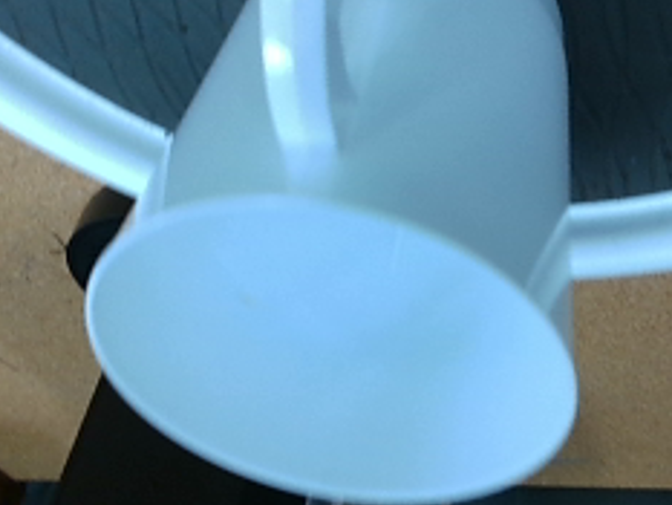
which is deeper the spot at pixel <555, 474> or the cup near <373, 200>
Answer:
The spot at pixel <555, 474> is more distant.
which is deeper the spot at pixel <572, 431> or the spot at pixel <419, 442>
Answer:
The spot at pixel <572, 431> is more distant.
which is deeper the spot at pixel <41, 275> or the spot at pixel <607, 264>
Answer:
The spot at pixel <41, 275> is more distant.
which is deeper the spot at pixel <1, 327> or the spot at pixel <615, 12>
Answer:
The spot at pixel <1, 327> is more distant.
